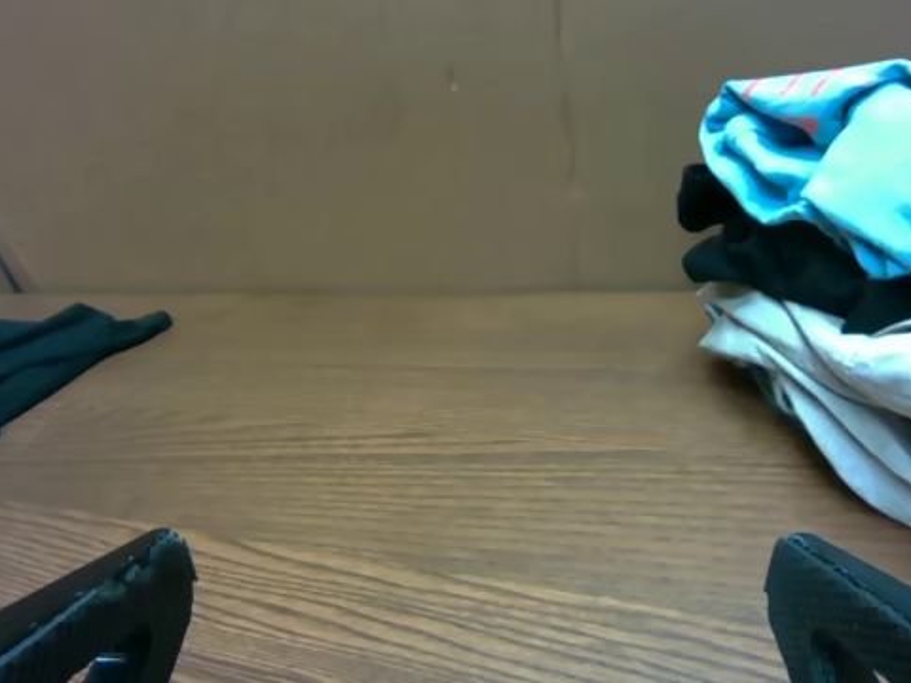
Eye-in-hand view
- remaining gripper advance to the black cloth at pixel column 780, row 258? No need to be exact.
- 0.28 metres.
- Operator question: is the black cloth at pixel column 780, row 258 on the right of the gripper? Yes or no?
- Yes.
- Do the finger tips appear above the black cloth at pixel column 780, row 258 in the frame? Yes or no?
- No.
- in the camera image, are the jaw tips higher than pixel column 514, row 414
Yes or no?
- No.
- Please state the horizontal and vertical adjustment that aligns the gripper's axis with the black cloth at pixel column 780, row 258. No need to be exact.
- 0.18 metres to the right and 0.04 metres down.
